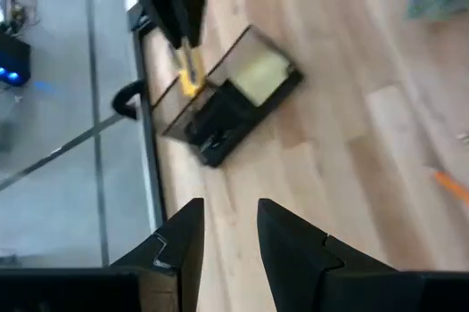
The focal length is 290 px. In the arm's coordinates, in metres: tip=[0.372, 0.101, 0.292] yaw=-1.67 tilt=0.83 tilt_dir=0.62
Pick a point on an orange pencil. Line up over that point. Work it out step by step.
Orange pencil: pixel (446, 181)
Spot straight below the gripper: (366, 226)
Gap right in the picture ≈ 0.085 m
Gap up in the picture ≈ 0.047 m
Picture right, in the arm's axes = (cos(yaw), sin(yaw)) = (cos(-1.67), sin(-1.67)) = (-0.099, -0.995)
Picture up, in the arm's axes = (-sin(yaw), cos(yaw)) = (0.995, -0.099)
Move = gap right × picture right + gap up × picture up = 0.085 × (-0.099, -0.995) + 0.047 × (0.995, -0.099) = (0.038, -0.089) m
Target = tip + move = (0.372, 0.101) + (0.038, -0.089) = (0.410, 0.012) m
Distance to move = √(0.038² + (-0.089)²) = 0.097 m
Already lined up (within 0.02 m)? 0.097 ≥ 0.02, so no
